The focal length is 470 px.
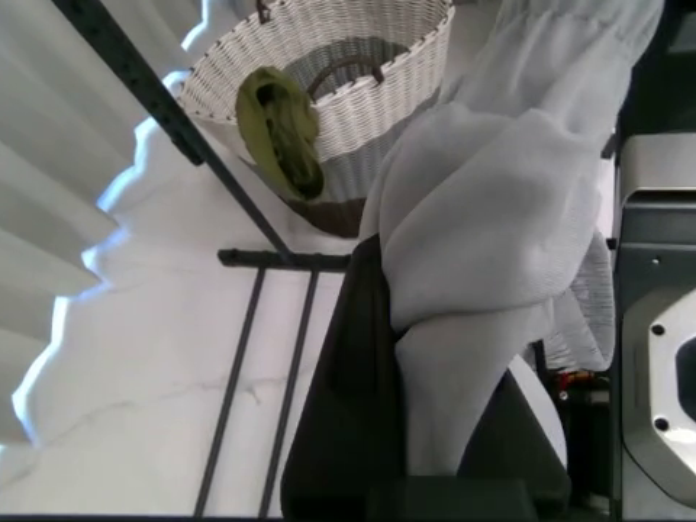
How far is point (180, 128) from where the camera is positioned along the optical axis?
730 millimetres

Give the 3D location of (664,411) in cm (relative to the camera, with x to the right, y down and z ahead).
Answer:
(19.5, 9.3, 28.5)

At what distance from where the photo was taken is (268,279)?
1.188 metres

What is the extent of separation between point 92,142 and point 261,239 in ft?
1.863

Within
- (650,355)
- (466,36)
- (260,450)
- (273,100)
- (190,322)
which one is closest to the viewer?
(650,355)

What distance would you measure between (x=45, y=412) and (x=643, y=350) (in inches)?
53.03

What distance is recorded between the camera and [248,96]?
0.707 m

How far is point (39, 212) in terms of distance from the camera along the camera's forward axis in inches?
46.79

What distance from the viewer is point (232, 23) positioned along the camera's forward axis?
164.3 cm

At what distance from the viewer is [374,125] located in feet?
2.827

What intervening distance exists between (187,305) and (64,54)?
0.715m

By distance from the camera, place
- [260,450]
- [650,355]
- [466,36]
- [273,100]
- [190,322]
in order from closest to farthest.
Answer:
[650,355] → [273,100] → [260,450] → [190,322] → [466,36]

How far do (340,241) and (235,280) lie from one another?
287 millimetres

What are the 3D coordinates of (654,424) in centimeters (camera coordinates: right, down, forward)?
(18.9, 10.1, 28.5)

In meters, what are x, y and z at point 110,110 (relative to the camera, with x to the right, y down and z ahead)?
(-0.691, -0.439, 1.381)

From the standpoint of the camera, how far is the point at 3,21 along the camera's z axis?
105.3cm

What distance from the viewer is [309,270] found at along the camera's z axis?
117.2 centimetres

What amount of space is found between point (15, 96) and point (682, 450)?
4.490 feet

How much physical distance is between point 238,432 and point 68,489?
0.432 meters

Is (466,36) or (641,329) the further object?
(466,36)

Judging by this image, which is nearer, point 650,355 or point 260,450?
point 650,355

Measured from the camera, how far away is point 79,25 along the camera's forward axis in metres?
0.548
